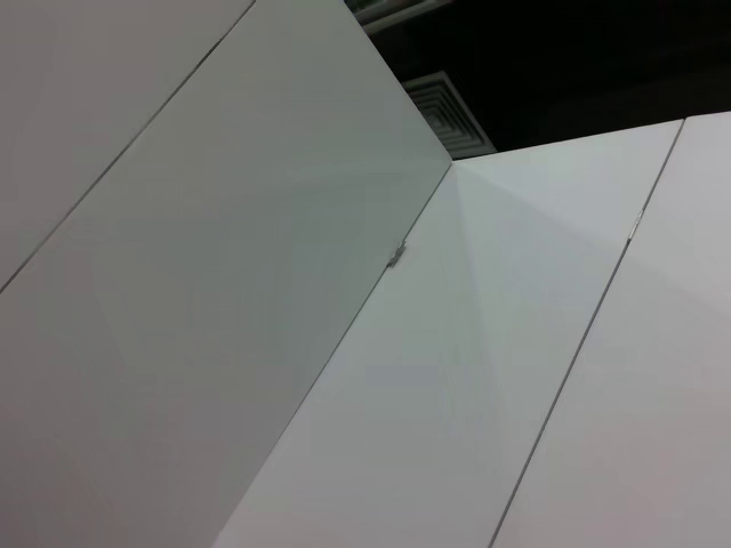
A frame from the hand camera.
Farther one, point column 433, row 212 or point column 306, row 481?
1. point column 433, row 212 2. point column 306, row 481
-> 1
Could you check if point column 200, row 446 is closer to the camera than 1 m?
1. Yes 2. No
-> 1
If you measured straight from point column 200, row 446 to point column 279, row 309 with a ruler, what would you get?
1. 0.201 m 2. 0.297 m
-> 1
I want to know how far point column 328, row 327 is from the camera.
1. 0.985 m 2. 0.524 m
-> 1
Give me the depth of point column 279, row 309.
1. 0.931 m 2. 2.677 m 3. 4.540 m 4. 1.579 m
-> 1
